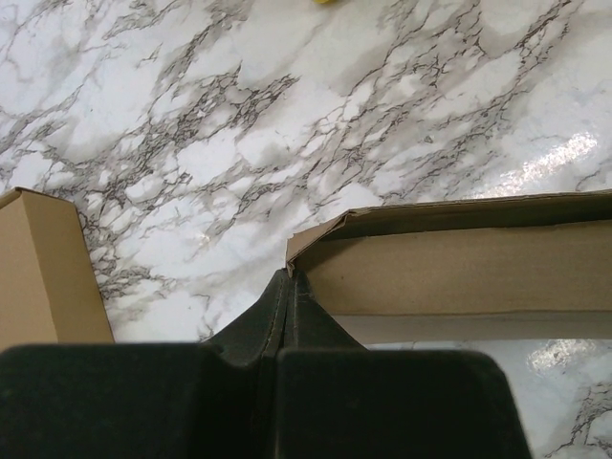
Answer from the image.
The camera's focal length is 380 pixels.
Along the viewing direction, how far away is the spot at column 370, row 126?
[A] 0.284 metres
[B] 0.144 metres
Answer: A
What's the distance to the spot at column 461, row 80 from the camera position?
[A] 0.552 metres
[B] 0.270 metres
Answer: B
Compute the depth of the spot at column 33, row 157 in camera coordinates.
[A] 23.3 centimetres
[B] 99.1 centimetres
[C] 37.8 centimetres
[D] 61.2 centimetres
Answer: C
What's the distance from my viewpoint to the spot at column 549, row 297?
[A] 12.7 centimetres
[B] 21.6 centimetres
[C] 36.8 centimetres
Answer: A
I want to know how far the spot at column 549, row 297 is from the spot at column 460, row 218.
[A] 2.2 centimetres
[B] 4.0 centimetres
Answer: B
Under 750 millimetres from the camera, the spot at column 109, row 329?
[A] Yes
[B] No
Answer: A
